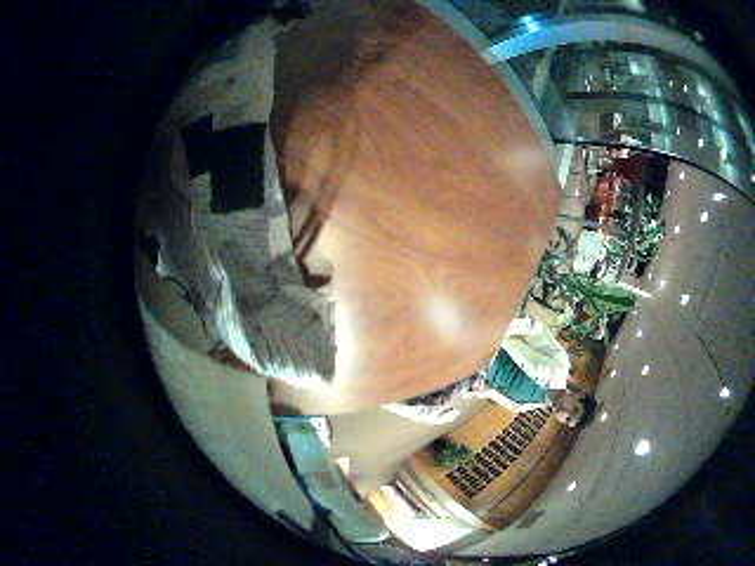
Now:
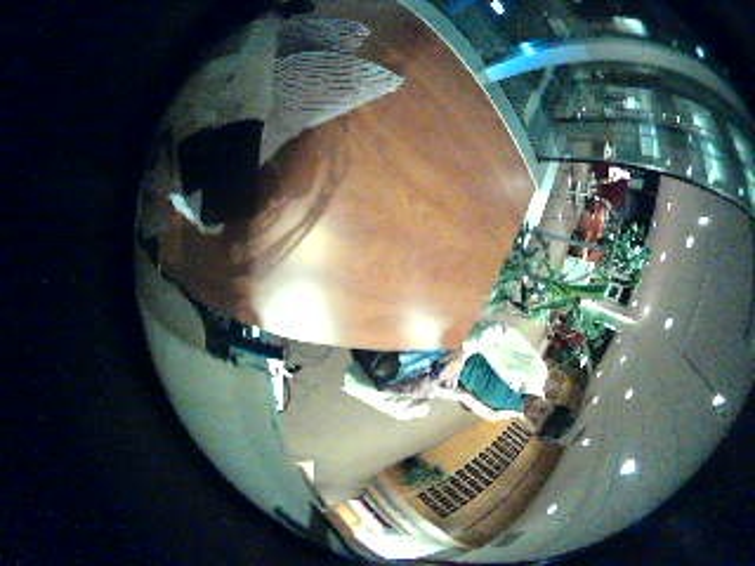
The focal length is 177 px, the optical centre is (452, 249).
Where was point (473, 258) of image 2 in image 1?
[500, 293]
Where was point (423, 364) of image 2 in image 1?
hidden
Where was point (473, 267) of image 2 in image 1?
[500, 302]
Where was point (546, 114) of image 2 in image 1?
[557, 89]
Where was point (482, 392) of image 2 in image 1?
[508, 388]
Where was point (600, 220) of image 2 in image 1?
[614, 190]
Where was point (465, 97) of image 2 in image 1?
[482, 100]
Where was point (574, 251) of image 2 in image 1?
[589, 226]
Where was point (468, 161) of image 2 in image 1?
[492, 192]
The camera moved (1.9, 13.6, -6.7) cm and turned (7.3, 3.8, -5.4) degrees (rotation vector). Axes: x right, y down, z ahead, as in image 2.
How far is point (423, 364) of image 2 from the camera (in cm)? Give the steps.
In image 1: hidden, so can't triangulate
Depth by eye ≈ 61.3 cm
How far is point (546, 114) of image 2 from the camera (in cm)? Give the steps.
In image 1: (557, 89)
Lens distortion: too large to triangulate
Depth by eye ≈ 104.4 cm
